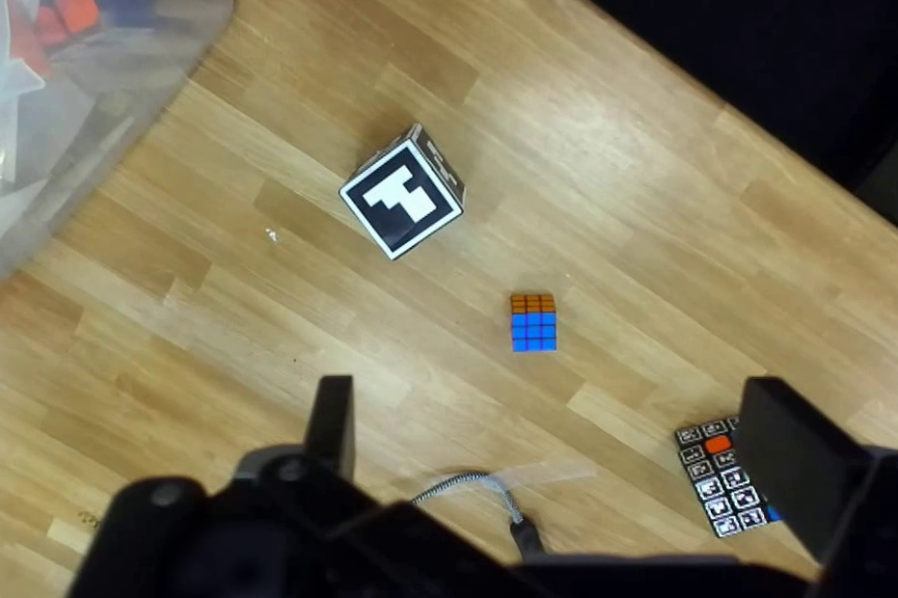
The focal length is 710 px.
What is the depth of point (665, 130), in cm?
44.9
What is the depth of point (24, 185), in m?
0.344
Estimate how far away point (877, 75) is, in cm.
114.4
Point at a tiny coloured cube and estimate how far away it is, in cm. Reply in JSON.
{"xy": [533, 323], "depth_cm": 48.1}
